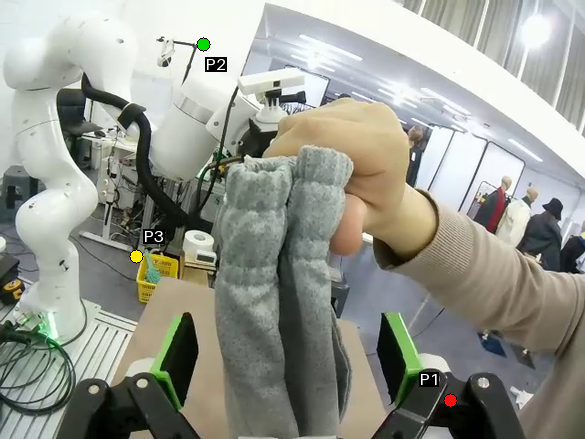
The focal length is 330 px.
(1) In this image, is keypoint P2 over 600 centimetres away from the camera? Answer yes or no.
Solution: no
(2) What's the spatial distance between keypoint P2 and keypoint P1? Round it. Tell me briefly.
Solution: The actual distance between keypoint P2 and keypoint P1 is close to 415 centimetres.
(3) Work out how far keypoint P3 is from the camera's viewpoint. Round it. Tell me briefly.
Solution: Keypoint P3 lies at roughly 238 centimetres from the camera.
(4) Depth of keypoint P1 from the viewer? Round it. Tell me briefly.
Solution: The depth of keypoint P1 is 8 centimetres.
